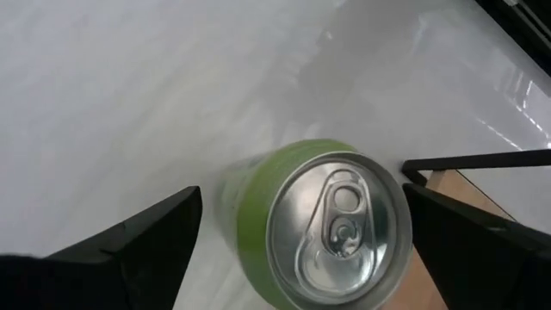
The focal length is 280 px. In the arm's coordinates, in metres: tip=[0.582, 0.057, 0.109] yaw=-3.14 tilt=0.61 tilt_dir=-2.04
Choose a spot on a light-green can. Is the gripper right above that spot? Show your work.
Light-green can: at (335, 228)
Where the gripper would land: (302, 203)
Error right in the image ≈ 0.000 m
Error up in the image ≈ -0.008 m
Image right, in the arm's axes = (cos(yaw), sin(yaw)) = (cos(-3.14), sin(-3.14)) = (-1.000, -0.002)
Image up, in the arm's axes = (-sin(yaw), cos(yaw)) = (0.002, -1.000)
Move = error right × image right + error up × image up = 0.000 × (-1.000, -0.002) + (-0.008) × (0.002, -1.000) = (0.000, 0.008) m
Target = tip + move = (0.582, 0.057) + (0.000, 0.008) = (0.582, 0.065) m
Length of the move = √(0.000² + 0.008²) = 0.008 m
Lined up (within 0.02 m)? 0.008 < 0.02, so yes
